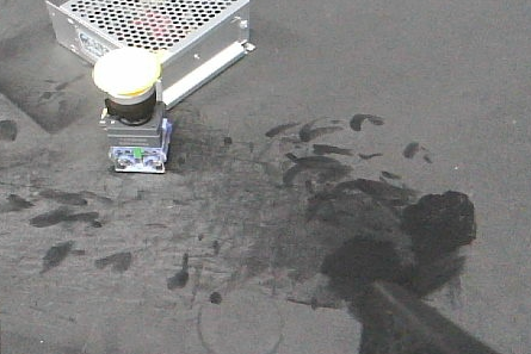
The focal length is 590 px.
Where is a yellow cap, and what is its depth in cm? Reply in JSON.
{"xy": [125, 72], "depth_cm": 33.2}
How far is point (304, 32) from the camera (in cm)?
46.6
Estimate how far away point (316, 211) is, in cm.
35.1
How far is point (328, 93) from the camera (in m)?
0.417
